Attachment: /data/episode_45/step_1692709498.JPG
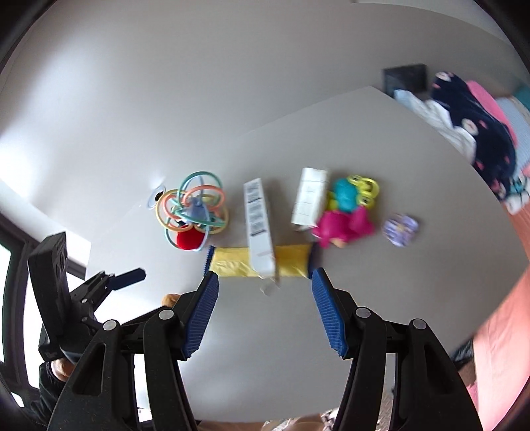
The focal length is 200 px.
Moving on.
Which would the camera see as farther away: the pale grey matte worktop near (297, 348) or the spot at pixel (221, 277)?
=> The spot at pixel (221, 277)
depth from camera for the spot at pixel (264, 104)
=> Approximately 36.9 cm
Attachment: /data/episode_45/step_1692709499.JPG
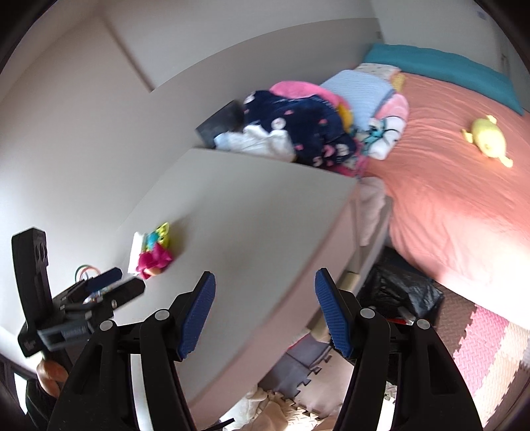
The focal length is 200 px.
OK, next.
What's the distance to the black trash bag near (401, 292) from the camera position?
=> Approximately 57.8 cm
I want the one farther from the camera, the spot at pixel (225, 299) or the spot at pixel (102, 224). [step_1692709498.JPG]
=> The spot at pixel (102, 224)
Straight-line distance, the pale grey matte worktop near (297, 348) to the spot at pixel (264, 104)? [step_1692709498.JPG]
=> Approximately 42.2 cm
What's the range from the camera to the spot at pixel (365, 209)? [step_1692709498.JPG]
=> Approximately 20.1 cm
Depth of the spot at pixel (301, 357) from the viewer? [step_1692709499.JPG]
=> Approximately 74.9 cm
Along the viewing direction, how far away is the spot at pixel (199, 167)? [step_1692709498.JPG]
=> Approximately 42.9 cm
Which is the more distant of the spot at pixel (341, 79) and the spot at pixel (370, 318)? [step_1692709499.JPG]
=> The spot at pixel (341, 79)
